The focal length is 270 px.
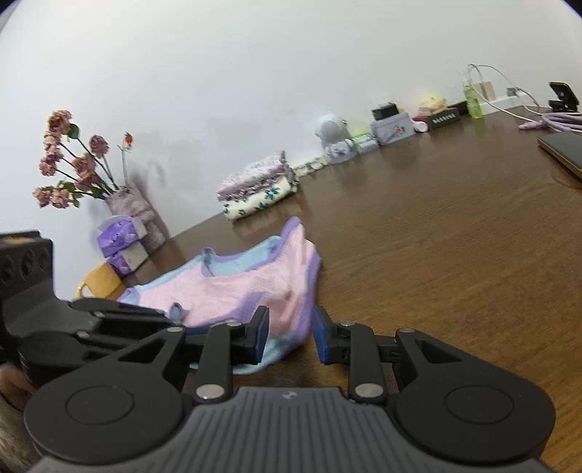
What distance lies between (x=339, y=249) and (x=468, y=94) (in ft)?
1.983

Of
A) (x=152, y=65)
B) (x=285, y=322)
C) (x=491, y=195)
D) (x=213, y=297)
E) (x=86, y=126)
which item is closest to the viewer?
(x=285, y=322)

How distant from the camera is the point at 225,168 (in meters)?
0.791

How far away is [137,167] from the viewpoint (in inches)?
31.79

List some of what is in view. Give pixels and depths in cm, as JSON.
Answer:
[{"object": "yellow cup", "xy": [100, 281], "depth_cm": 60.3}]

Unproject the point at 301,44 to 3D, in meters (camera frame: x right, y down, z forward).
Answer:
(0.028, -0.566, 0.609)

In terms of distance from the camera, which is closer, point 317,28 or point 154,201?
point 317,28

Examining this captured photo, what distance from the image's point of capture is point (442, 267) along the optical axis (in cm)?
17.8

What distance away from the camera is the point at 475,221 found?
202 millimetres

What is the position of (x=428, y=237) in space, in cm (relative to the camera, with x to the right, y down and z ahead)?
(12.2, -0.8, 21.8)

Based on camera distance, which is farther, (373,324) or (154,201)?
(154,201)

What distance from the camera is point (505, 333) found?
0.350ft

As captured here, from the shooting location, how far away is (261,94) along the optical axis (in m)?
0.686

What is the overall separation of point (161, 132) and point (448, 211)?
838 millimetres

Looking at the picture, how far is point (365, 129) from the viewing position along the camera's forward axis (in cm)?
70.3

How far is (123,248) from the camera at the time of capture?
0.679 meters

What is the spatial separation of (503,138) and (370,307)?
0.415 meters

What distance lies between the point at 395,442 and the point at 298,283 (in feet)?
0.615
